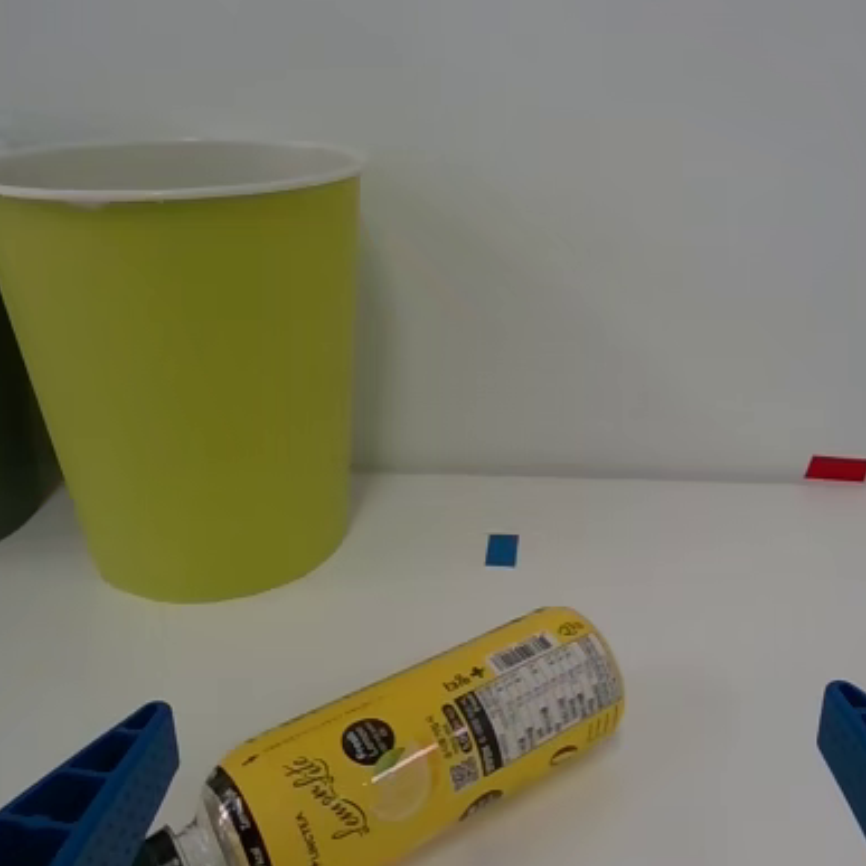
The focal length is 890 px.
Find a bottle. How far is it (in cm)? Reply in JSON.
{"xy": [312, 808], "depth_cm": 30.0}
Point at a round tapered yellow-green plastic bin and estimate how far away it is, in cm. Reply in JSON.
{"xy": [191, 356], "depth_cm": 42.5}
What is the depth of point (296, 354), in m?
0.460
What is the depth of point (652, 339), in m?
0.608
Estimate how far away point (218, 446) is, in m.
0.455
